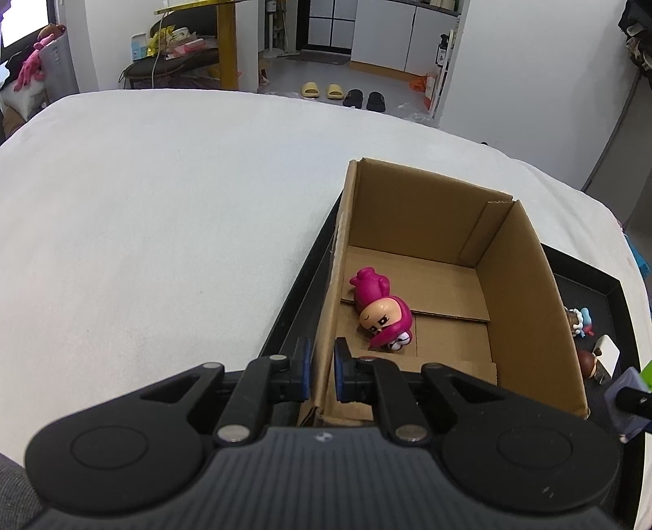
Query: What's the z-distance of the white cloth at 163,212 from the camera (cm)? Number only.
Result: 32.5
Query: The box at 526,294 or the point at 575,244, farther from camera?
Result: point at 575,244
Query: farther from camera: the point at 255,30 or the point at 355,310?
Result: point at 255,30
